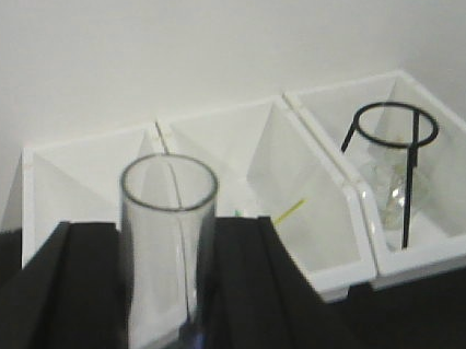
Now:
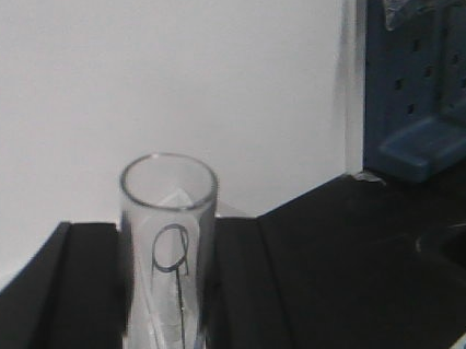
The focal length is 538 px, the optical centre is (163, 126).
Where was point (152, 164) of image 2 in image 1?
moved
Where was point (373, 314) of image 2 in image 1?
out of view
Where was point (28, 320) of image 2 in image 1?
on the gripper
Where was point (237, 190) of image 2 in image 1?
[445, 92]
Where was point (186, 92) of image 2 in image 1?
out of view
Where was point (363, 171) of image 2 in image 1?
out of view
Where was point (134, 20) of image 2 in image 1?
out of view
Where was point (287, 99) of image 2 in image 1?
out of view
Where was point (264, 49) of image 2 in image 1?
out of view
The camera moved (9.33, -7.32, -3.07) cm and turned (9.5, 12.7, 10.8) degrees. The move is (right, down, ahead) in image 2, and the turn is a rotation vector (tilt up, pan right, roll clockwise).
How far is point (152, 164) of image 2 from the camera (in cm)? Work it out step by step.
Same point in image 1: it moved, so can't triangulate
Depth ≈ 12.1 cm
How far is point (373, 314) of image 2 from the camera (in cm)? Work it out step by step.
Same point in image 1: out of view, so can't triangulate
Depth ≈ 66.3 cm
